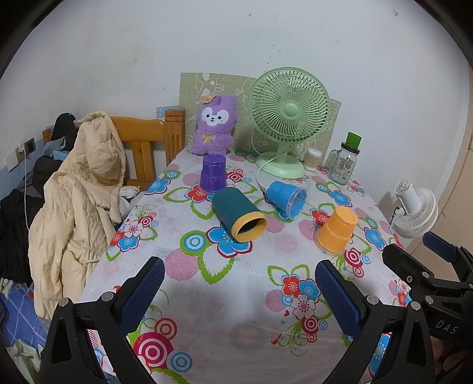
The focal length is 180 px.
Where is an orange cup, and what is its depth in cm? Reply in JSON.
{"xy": [332, 237], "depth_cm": 30.4}
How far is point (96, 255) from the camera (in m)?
0.30
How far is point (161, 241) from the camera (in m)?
0.30
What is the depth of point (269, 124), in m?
0.43
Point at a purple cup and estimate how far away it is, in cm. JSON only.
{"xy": [212, 175], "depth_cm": 40.4}
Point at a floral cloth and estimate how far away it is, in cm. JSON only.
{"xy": [235, 312], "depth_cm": 21.9}
